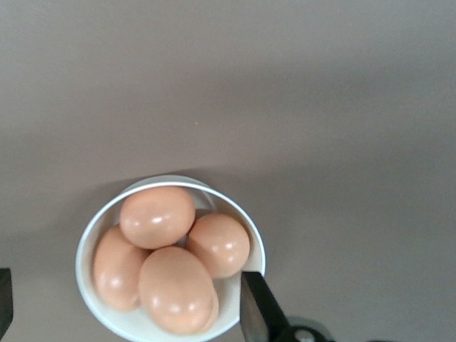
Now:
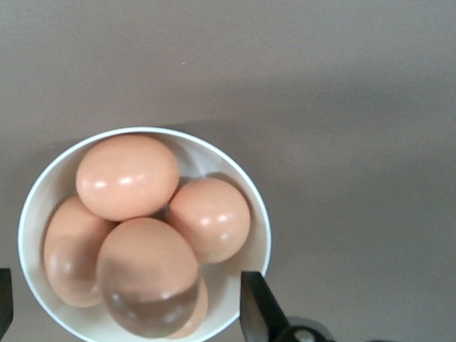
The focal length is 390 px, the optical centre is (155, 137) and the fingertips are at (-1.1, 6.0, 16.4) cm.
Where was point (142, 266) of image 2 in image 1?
[172, 285]
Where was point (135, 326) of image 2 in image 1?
[169, 327]
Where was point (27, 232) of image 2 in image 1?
[83, 255]
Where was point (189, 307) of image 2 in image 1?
[206, 313]
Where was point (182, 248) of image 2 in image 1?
[200, 270]
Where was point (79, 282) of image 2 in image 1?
[122, 293]
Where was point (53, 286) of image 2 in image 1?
[102, 295]
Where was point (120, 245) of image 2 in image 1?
[154, 268]
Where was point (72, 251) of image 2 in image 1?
[117, 270]
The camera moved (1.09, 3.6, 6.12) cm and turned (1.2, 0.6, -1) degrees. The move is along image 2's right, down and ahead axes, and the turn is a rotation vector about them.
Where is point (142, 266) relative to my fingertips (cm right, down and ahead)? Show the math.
In image 1: (172, 285)
Lens distortion: small
With the camera's turn undone = (172, 285) rotated by (-1.2, -0.6, 1) degrees = (165, 295)
Disparity in y = 295 − 266 = 29 px
Pixels from centre = 295 − 137 = 158 px
Depth = (focal length × move down − pixels from centre × move ahead) ÷ disparity = (390 × 3.6 − 158 × 6.12) ÷ 29 = (1404 − 966.96) ÷ 29 = 437.04 ÷ 29 = 15.1 cm
Right of the camera = (x − centre x) × depth ÷ focal length = (142 − 155) × 15.1 ÷ 390 = -0.5 cm
Down from the camera = (y − centre y) × depth ÷ focal length = (266 − 137) × 15.1 ÷ 390 = 5.0 cm
From the fingertips = (right, down, depth) − fingertips = (-0.5, 5.0, 15.1) − (-1.1, 6.0, 16.4) = (0.6, -1.0, -1.3) cm
Would closing now pinch that exact spot? maybe
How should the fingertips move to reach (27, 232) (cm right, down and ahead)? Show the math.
In image 1: (83, 255)
Lens distortion: small
With the camera's turn undone = (83, 255) rotated by (-1.2, -0.6, 1) degrees = (76, 263)
Disparity in x = 76 − 27 = 49 px
Pixels from centre = 76 − 155 = -79 px
Depth = (focal length × move right − pixels from centre × move ahead) ÷ disparity = (390 × 1.09 − (-79) × 6.12) ÷ 49 = (425.1 − (-483.48)) ÷ 49 = 908.58 ÷ 49 = 18.5 cm
Right of the camera = (x − centre x) × depth ÷ focal length = (27 − 155) × 18.5 ÷ 390 = -6.1 cm
Down from the camera = (y − centre y) × depth ÷ focal length = (232 − 137) × 18.5 ÷ 390 = 4.5 cm
From the fingertips = (right, down, depth) − fingertips = (-6.1, 4.5, 18.5) − (-1.1, 6.0, 16.4) = (-5.0, -1.5, 2.1) cm
Would closing now pinch that exact spot? no
